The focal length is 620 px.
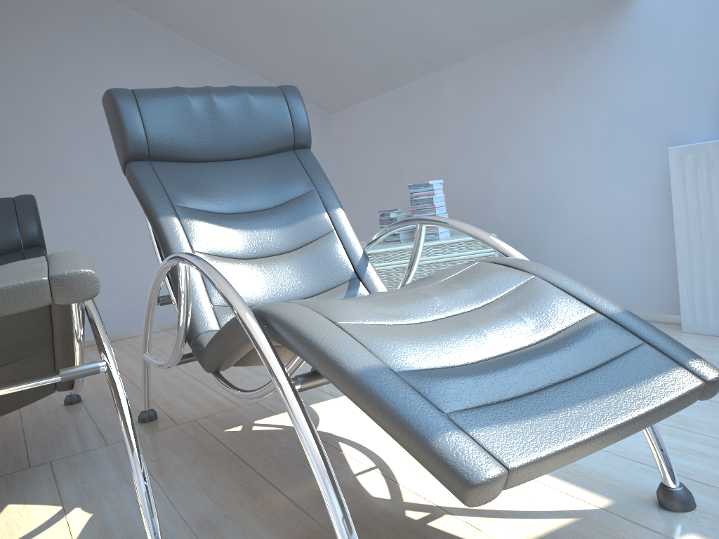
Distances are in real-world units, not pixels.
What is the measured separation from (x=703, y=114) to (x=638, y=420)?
207cm

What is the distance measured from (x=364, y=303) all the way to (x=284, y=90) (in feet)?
4.72

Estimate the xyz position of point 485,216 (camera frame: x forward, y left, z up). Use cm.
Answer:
(383, -78, 33)

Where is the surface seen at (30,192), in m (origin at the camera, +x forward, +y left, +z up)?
(4.12, 2.18, 0.51)

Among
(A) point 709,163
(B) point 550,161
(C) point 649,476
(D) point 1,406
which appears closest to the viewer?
(C) point 649,476

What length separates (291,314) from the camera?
121 centimetres

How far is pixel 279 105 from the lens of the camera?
243cm

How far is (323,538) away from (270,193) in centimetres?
127

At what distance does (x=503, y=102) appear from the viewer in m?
3.55

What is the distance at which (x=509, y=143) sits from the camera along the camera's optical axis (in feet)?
11.7

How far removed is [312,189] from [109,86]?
275 cm

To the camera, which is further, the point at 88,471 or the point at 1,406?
the point at 88,471

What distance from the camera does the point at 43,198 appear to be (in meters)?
4.16

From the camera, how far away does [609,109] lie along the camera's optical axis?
9.75ft

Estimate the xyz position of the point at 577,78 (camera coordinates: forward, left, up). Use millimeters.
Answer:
(3099, -1085, 949)

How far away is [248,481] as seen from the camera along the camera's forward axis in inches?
69.2

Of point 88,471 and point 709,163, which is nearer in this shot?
point 88,471

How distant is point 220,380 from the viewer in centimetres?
169

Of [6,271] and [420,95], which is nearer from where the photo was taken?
[6,271]

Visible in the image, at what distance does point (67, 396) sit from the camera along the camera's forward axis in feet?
9.30

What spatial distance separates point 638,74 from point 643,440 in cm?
182

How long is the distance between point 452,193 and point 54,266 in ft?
10.7

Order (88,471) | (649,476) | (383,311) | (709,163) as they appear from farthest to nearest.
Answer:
(709,163)
(88,471)
(649,476)
(383,311)
